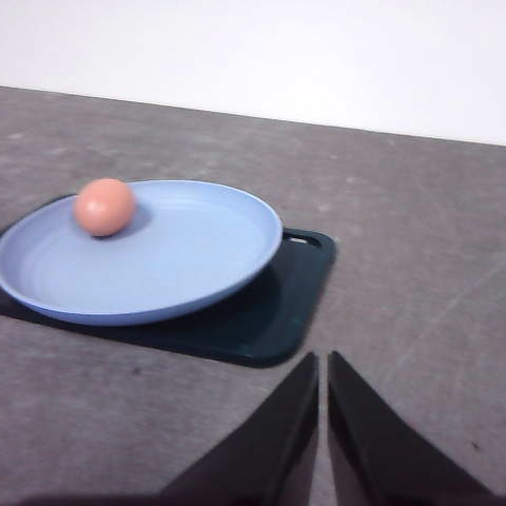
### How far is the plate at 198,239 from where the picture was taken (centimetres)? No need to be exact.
40 centimetres

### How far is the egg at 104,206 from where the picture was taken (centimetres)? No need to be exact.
38 centimetres

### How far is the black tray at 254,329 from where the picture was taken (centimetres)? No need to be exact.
32 centimetres

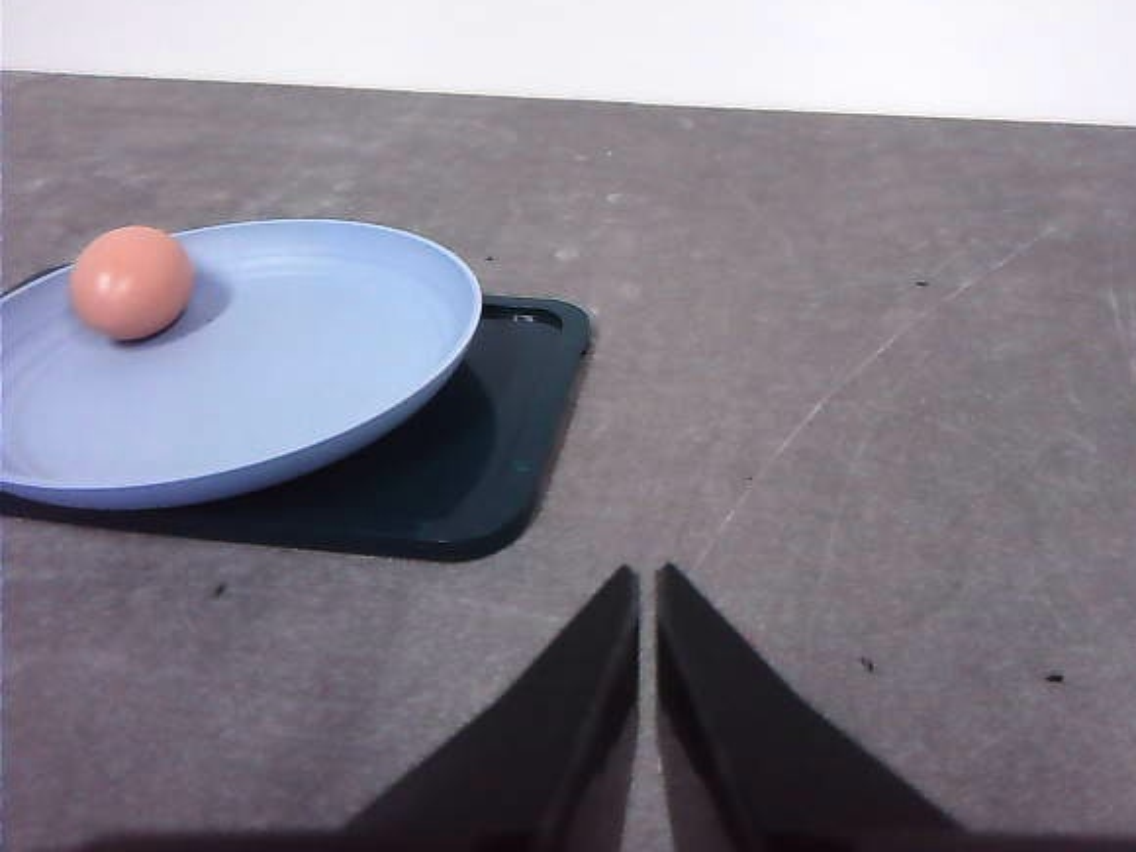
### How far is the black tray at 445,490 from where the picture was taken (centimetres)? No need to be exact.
31 centimetres

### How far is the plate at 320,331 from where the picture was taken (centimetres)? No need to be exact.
38 centimetres

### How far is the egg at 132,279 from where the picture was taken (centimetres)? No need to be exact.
36 centimetres

